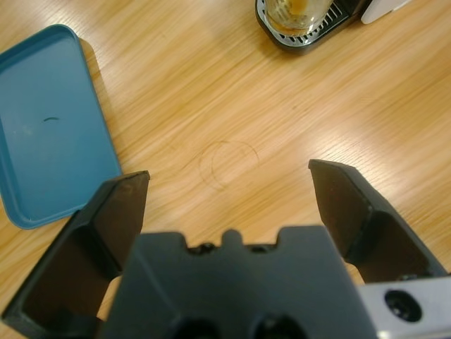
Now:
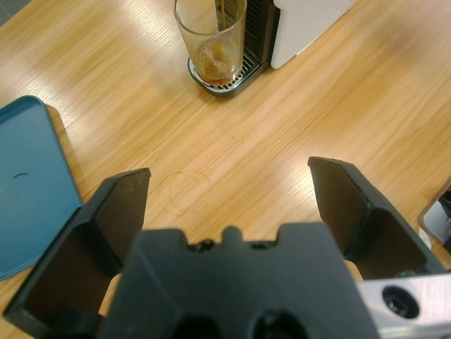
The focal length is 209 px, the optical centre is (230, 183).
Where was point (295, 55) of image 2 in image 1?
[391, 10]
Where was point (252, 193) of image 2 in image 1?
[306, 178]
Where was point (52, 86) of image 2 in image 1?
[86, 15]
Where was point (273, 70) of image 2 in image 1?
[361, 25]
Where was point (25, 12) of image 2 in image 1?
out of view
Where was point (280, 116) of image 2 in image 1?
[358, 88]
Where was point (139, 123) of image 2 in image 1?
[185, 75]
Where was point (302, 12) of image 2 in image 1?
out of view
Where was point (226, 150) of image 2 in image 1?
[283, 123]
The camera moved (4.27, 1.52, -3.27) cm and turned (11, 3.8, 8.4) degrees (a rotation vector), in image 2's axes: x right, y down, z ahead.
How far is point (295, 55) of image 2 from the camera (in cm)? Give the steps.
Same point in image 1: (391, 10)
Lens distortion: too large to triangulate
Depth ≈ 30.2 cm
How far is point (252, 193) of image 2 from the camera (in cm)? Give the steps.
Same point in image 1: (306, 178)
Lens distortion: small
With the camera's turn undone = (306, 178) rotated by (-11, -3.8, -8.4) degrees = (293, 208)
Parallax in x = 293 - 252 = 41 px
Pixels from centre = 293 - 230 = 63 px
Depth = (focal length × move right - pixels from centre × move ahead) / parallax = (209 × 4.27 - 63 × (-3.27)) / 41 = (892.43 - (-206.01)) / 41 = 1098.44 / 41 = 26.8 cm
